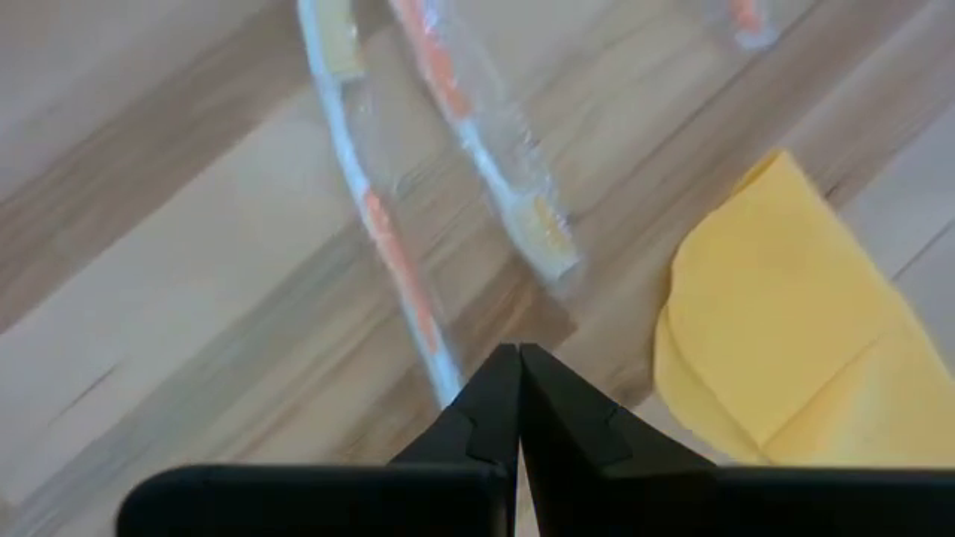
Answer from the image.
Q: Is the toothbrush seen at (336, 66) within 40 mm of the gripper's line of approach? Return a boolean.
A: False
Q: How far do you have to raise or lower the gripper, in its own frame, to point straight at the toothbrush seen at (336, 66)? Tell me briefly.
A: The gripper should go 66 mm up.
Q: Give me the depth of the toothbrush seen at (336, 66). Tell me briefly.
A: It's 162 mm away.
